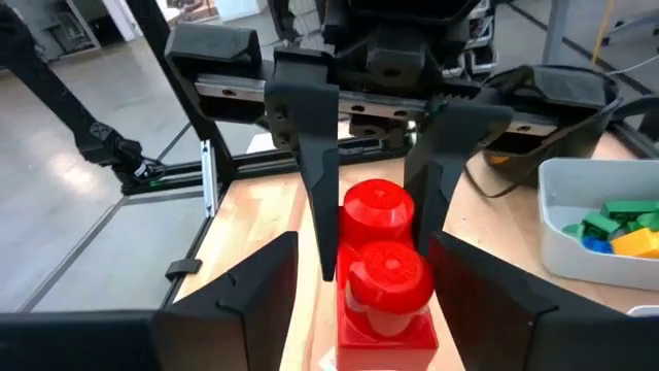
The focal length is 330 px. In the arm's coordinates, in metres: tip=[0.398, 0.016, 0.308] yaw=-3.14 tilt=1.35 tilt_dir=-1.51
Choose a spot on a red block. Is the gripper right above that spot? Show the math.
Red block: at (385, 287)
Where the gripper would land: (362, 245)
Gap right in the image ~ 0.006 m
Gap up in the image ~ -0.018 m
Image right, in the arm's axes = (cos(yaw), sin(yaw)) = (cos(-3.14), sin(-3.14)) = (-1.000, -0.002)
Image up, in the arm's axes = (-sin(yaw), cos(yaw)) = (0.002, -1.000)
Move = gap right * image right + gap up * image up = 0.006 * (-1.000, -0.002) + (-0.018) * (0.002, -1.000) = (-0.006, 0.018) m
Goal = tip + move = (0.398, 0.016) + (-0.006, 0.018) = (0.392, 0.034) m
Distance to move = sqrt((-0.006)**2 + 0.018**2) = 0.019 m
Lined up (within 0.02 m)? 0.019 < 0.02, so yes
